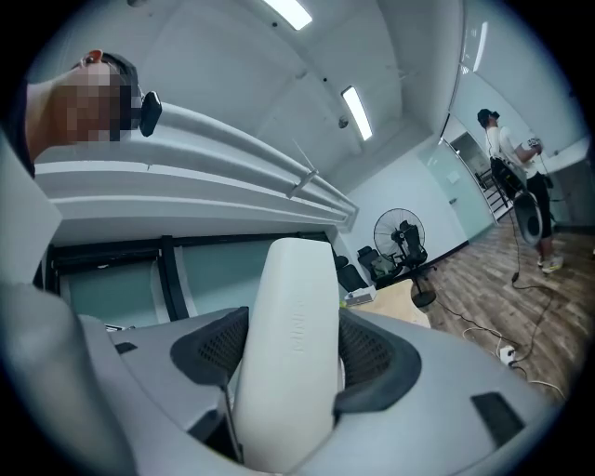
(1) which is deeper the point at (264, 254) or the point at (428, 231)
Tell me briefly.
Solution: The point at (428, 231), by depth.
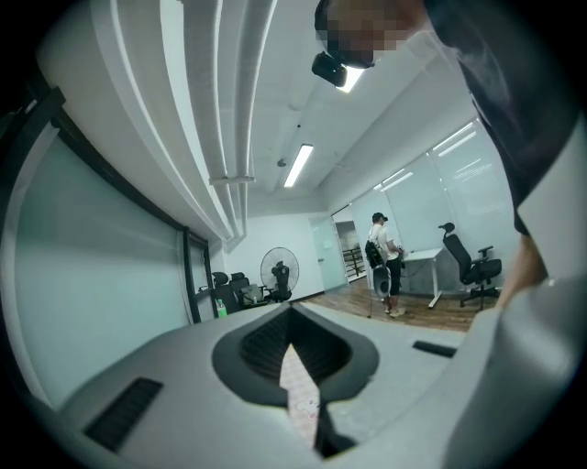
(2) which is deeper the point at (167, 221) or the point at (215, 125)
Tell me briefly.
Solution: The point at (167, 221), by depth.
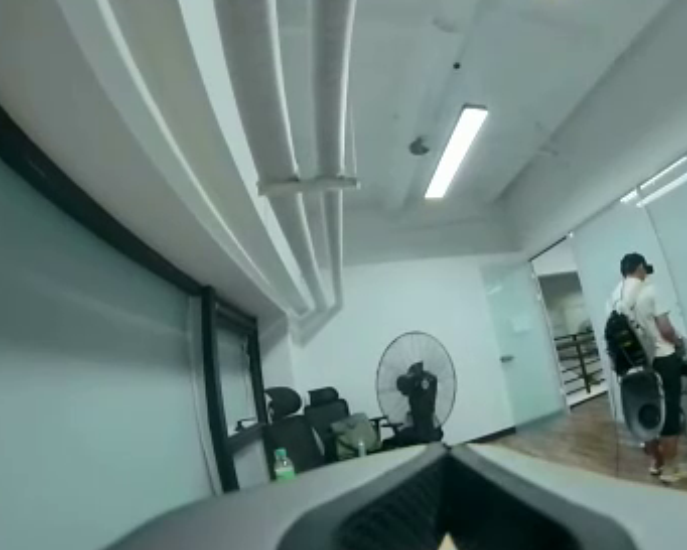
(3) which is deeper the point at (307, 256) or the point at (512, 309)
Tell me briefly.
Solution: The point at (512, 309), by depth.
